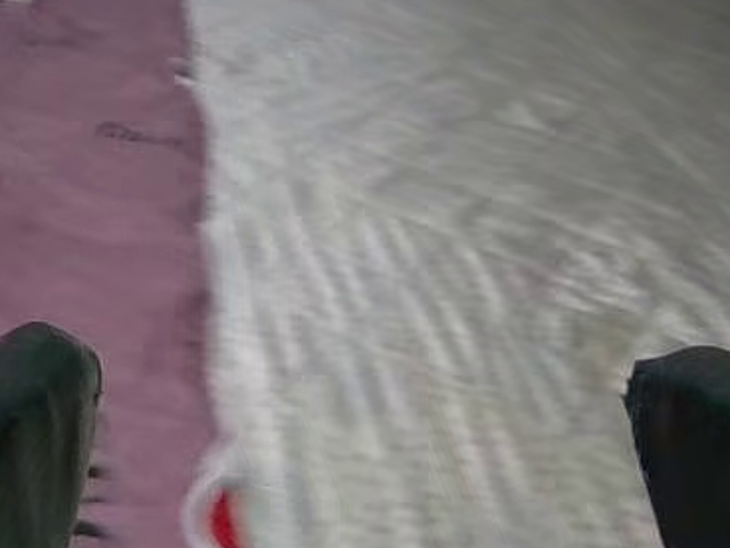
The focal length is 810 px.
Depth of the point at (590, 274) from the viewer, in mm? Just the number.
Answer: 785
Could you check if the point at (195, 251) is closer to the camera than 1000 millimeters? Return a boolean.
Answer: true
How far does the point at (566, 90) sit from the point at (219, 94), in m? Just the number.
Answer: 0.469
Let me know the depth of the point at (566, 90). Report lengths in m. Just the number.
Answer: 1.125
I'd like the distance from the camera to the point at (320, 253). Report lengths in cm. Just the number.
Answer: 74.7
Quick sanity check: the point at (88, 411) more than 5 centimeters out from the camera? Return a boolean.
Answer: true
